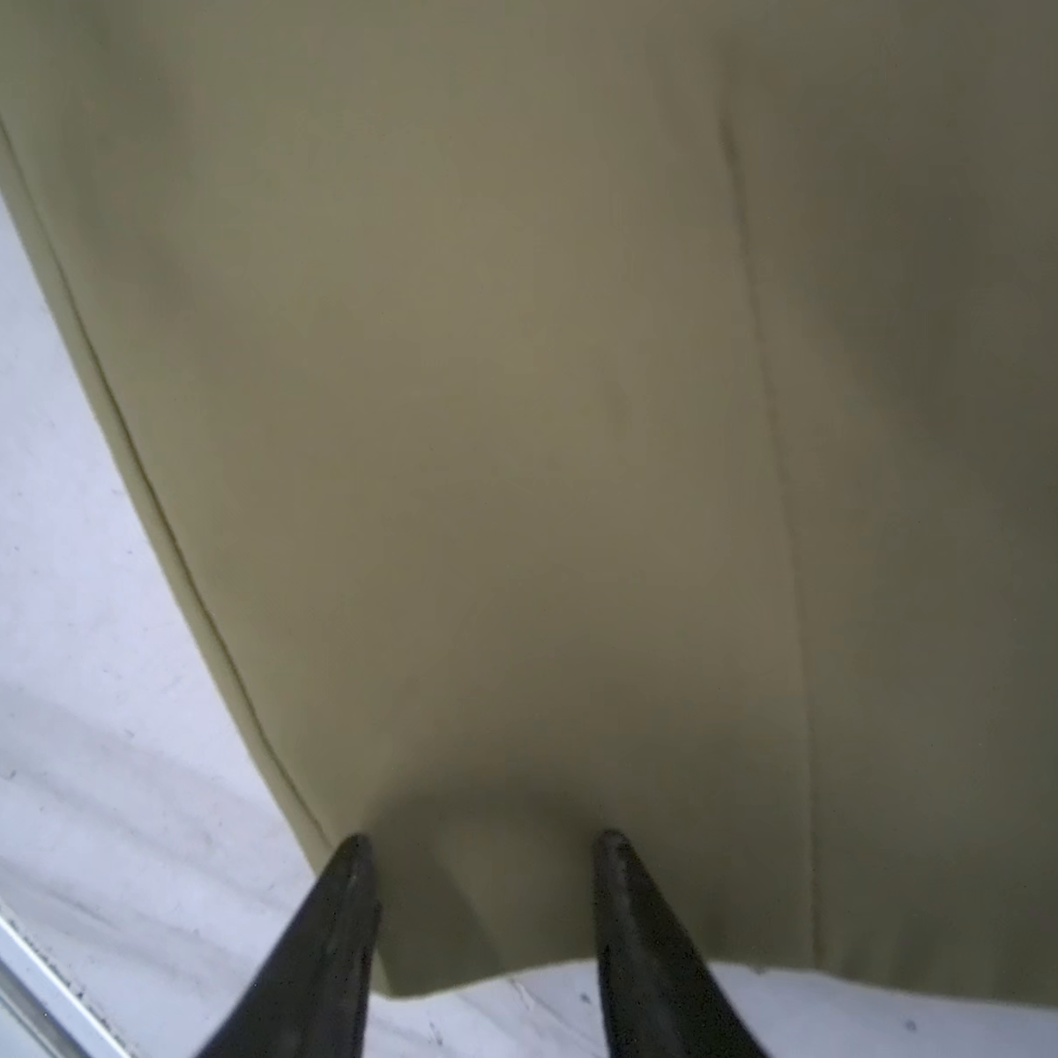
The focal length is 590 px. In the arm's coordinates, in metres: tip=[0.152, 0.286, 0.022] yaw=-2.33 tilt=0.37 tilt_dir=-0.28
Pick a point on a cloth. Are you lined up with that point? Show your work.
Cloth: pixel (719, 391)
Where the gripper would land: (496, 835)
Gap right in the picture ≈ 0.032 m
Gap up in the picture ≈ 0.071 m
Picture right, in the arm's axes = (cos(yaw), sin(yaw)) = (cos(-2.33), sin(-2.33)) = (-0.688, -0.725)
Picture up, in the arm's axes = (-sin(yaw), cos(yaw)) = (0.725, -0.688)
Move = gap right × picture right + gap up × picture up = 0.032 × (-0.688, -0.725) + 0.071 × (0.725, -0.688) = (0.029, -0.072) m
New position = tip + move = (0.152, 0.286) + (0.029, -0.072) = (0.181, 0.214) m
Length of the move = √(0.029² + (-0.072)²) = 0.078 m
Lined up (within 0.02 m)? 0.078 ≥ 0.02, so no
